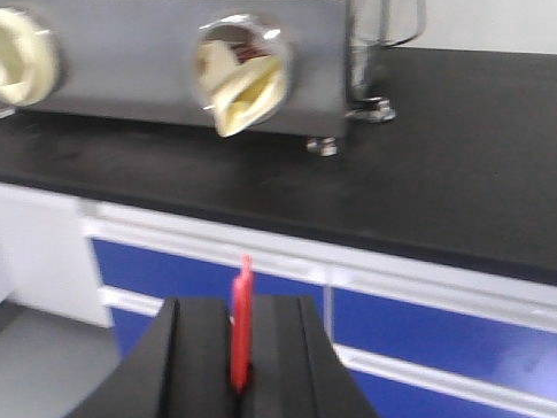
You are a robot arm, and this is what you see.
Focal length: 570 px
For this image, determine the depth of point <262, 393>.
91mm.
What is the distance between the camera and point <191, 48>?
773mm.
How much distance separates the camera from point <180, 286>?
843mm.
